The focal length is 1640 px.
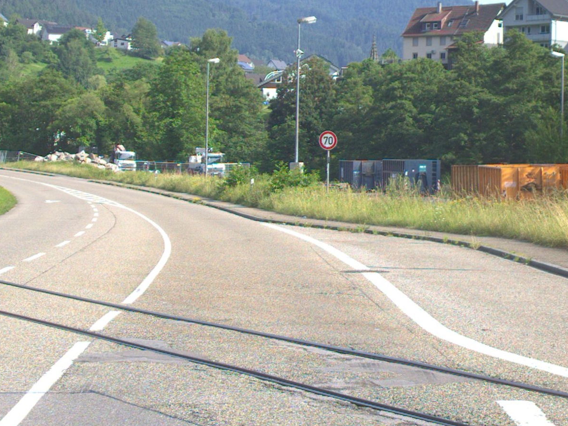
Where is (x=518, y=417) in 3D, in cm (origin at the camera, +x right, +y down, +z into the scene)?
(145, 126, 1017)

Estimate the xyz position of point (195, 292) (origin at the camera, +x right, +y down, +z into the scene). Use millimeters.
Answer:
(-1125, 999, 20830)

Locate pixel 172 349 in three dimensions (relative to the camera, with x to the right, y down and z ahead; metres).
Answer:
(-0.93, 1.14, 13.73)

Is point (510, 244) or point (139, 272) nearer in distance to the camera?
point (139, 272)

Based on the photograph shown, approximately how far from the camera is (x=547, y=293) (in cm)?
2081

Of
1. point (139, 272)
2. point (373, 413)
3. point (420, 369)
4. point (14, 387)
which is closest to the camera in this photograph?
point (373, 413)

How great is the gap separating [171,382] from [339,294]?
30.0 ft

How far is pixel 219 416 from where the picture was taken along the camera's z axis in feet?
32.7

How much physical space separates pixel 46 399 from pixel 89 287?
10776 mm

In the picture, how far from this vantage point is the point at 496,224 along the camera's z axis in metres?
38.1

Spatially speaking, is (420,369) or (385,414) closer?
(385,414)

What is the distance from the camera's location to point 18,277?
78.8ft

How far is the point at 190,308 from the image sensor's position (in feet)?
59.6

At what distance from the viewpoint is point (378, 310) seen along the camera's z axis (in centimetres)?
1798

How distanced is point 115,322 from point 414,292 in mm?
5639

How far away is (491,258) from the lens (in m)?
29.2

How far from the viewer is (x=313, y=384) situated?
455 inches

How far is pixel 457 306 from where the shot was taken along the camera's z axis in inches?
733

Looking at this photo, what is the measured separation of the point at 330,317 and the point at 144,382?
5.63 metres

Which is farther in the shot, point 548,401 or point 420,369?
point 420,369

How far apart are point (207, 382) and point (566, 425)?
9.11 feet

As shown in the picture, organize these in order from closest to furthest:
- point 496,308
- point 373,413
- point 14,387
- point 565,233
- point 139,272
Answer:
point 373,413, point 14,387, point 496,308, point 139,272, point 565,233

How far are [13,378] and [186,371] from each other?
1300 millimetres
